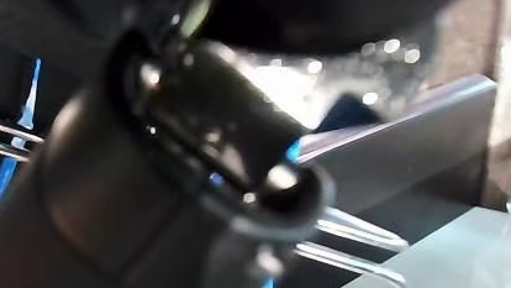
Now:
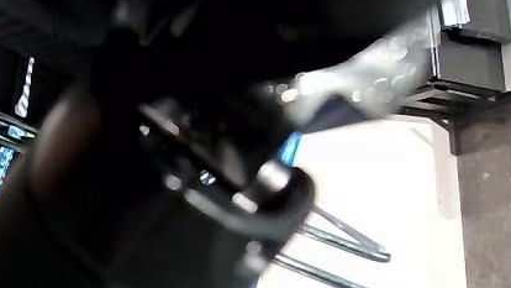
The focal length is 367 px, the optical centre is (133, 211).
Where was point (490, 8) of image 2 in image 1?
out of view
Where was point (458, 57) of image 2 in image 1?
out of view
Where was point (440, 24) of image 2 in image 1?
out of view
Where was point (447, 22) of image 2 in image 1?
out of view
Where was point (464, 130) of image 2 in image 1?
out of view
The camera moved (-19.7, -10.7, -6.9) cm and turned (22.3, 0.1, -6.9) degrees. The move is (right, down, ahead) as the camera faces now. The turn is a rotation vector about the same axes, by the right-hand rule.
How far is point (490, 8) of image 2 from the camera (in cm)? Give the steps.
Same point in image 1: out of view, so can't triangulate
Depth by eye ≈ 76.9 cm
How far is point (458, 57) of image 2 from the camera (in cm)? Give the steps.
Same point in image 1: out of view, so can't triangulate
Depth by eye ≈ 74.2 cm
